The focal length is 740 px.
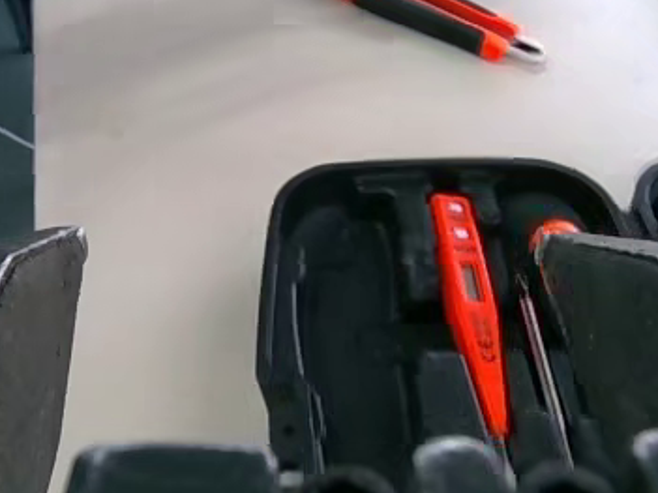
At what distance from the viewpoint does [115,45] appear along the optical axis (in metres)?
0.392

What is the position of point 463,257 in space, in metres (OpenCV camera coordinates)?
(0.050, 0.004, 0.280)

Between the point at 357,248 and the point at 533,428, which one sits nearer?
the point at 533,428

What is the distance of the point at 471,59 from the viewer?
396mm

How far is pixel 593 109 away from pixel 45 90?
0.268 m

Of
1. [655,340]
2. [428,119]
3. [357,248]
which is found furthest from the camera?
[428,119]

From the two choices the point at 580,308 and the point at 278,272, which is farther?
the point at 278,272

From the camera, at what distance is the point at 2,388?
0.067m

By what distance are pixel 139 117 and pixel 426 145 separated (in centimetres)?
13.9

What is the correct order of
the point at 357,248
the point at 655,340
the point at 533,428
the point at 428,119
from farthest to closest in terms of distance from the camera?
the point at 428,119, the point at 357,248, the point at 533,428, the point at 655,340

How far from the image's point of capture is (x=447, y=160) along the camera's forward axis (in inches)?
11.82

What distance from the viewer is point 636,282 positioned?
8.2cm

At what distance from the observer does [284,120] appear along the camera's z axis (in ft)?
1.178

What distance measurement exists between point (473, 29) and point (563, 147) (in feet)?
0.294

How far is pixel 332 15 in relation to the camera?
0.418 metres

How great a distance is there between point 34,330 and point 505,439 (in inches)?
7.68

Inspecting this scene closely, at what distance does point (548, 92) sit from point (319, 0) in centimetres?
14.2

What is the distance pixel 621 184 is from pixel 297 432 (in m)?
0.180

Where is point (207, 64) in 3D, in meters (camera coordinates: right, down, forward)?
(-0.064, -0.096, 0.385)

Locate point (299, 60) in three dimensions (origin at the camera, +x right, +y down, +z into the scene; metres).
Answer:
(-0.016, -0.098, 0.390)

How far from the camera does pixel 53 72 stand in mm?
375

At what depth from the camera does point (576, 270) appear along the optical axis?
0.318 feet
